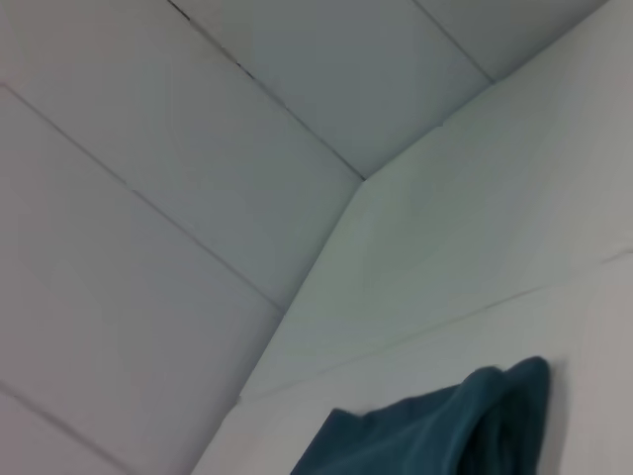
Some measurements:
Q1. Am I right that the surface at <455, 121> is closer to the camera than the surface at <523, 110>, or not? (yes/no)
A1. No.

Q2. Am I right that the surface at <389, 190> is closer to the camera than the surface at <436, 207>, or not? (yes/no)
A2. No.

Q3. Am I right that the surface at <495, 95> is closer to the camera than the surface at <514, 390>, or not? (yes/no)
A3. No.

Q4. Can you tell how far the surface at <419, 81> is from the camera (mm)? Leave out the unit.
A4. 1148

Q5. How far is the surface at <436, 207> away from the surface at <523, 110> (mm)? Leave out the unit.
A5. 186

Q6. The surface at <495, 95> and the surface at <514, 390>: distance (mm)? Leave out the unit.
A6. 724

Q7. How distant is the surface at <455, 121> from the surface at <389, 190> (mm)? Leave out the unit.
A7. 177

